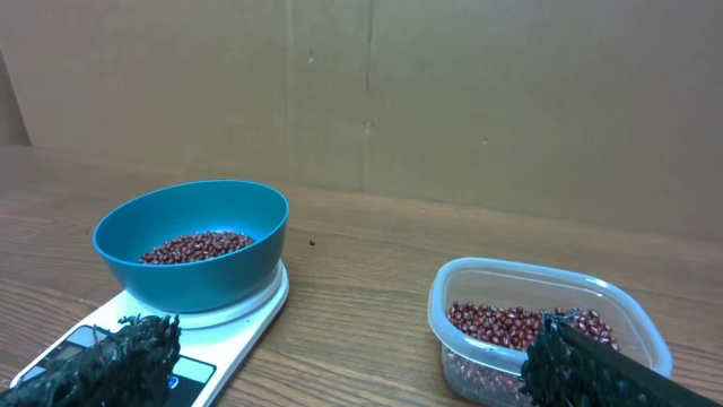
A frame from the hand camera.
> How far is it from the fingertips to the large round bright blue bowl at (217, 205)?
about 35.6 centimetres
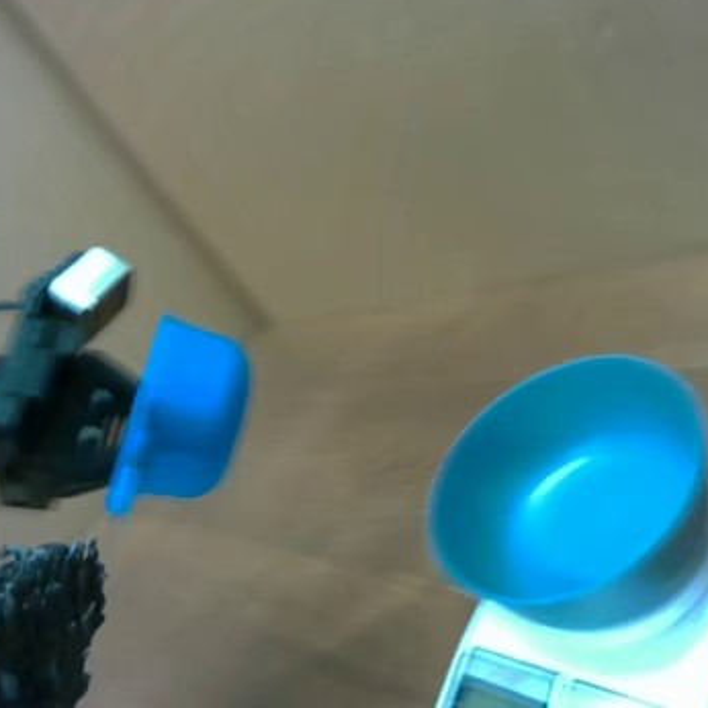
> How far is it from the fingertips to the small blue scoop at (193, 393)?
about 23.6 centimetres
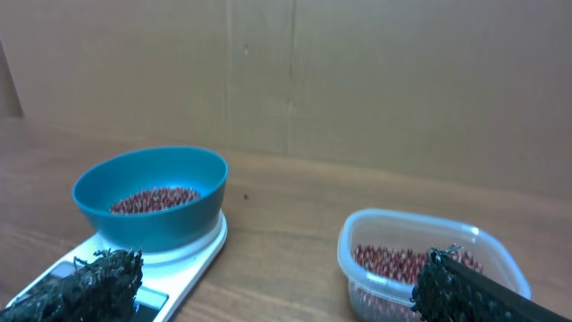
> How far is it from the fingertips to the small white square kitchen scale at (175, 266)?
about 25.9 centimetres
